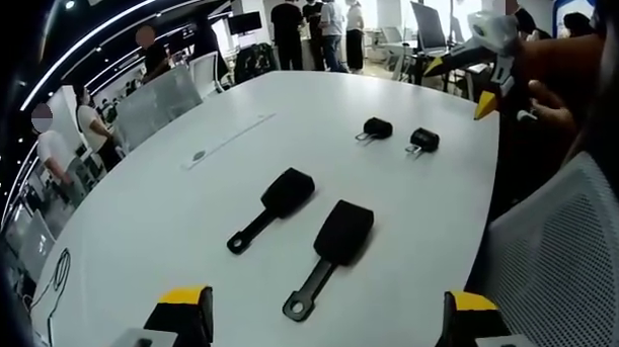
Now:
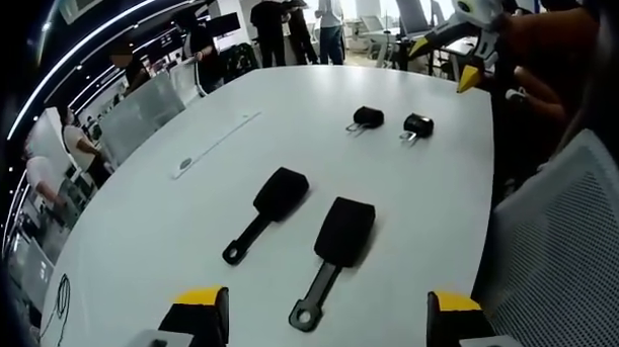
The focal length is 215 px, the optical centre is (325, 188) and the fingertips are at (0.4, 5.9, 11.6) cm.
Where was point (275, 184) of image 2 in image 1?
[283, 183]
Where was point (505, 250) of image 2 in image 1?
[495, 265]
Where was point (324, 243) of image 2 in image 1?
[323, 241]
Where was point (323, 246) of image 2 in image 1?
[322, 244]
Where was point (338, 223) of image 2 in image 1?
[338, 224]
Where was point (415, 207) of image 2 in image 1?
[413, 216]
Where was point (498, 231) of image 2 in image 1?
[491, 246]
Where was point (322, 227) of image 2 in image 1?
[323, 226]
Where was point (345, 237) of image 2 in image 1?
[343, 238]
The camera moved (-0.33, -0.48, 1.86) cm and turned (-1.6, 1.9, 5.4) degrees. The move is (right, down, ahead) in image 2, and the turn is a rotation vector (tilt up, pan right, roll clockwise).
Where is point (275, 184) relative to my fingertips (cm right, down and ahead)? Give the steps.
In image 1: (283, 183)
Lens distortion: small
With the camera's turn undone = (283, 183) rotated by (1.6, -1.9, -5.4) degrees = (275, 181)
Shift in y = 181 - 184 = -3 px, too small to triangulate
Estimated depth ≈ 29.1 cm
Right of the camera ≈ -7.0 cm
Down from the camera ≈ -0.5 cm
From the fingertips = (right, down, depth) - fingertips = (-7.0, -0.5, 29.1) - (0.4, 5.9, 11.6) = (-7.4, -6.4, 17.5) cm
Between the fingers? no
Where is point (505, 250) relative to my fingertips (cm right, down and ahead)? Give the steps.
In image 1: (495, 265)
Lens distortion: too large to triangulate
Estimated depth ≈ 18.4 cm
Right of the camera ≈ 21.5 cm
Down from the camera ≈ 7.5 cm
From the fingertips = (right, down, depth) - fingertips = (21.5, 7.5, 18.4) - (0.4, 5.9, 11.6) = (21.1, 1.6, 6.8) cm
Between the fingers? no
